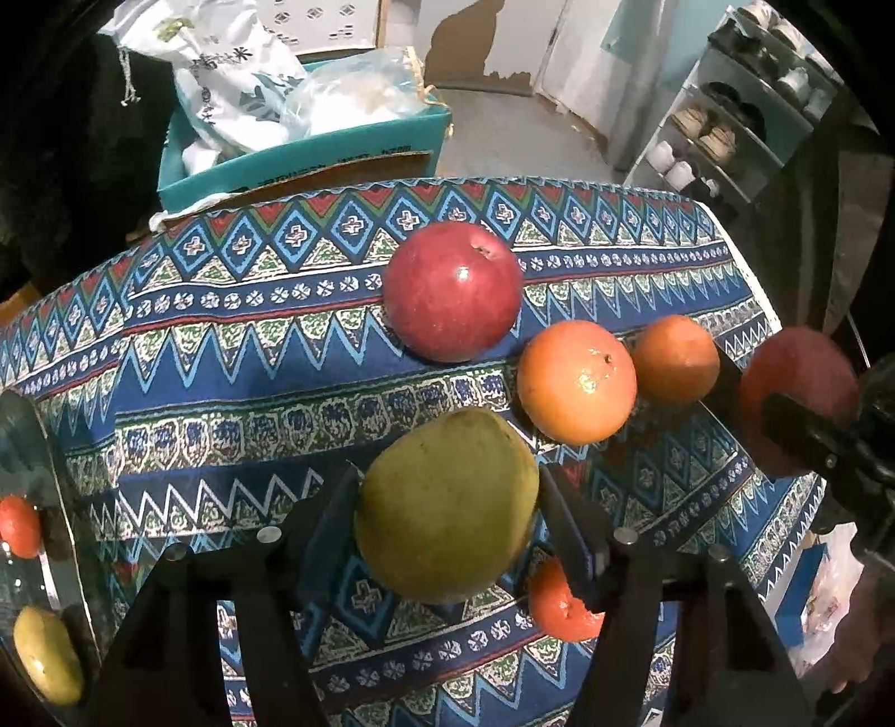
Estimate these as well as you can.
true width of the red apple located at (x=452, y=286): 6.9 centimeters.
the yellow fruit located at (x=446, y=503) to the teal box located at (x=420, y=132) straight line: 40.8 centimeters.
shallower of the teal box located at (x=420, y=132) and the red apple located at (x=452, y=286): The red apple.
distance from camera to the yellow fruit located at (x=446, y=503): 8.6 centimeters.
